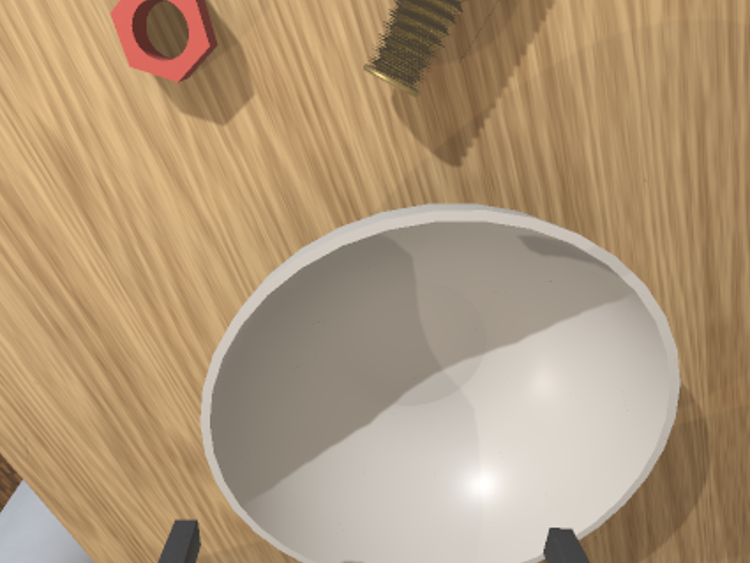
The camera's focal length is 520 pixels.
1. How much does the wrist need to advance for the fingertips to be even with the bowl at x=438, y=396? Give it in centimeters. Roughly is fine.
10 centimeters
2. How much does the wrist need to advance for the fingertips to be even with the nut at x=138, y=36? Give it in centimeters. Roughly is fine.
8 centimeters
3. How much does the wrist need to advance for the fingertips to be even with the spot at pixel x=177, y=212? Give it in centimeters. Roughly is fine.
9 centimeters
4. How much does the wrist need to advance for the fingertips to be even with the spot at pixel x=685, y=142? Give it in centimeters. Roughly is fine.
10 centimeters
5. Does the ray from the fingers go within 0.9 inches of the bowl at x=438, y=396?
No
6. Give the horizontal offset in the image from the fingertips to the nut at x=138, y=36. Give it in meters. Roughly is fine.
Left by 0.07 meters
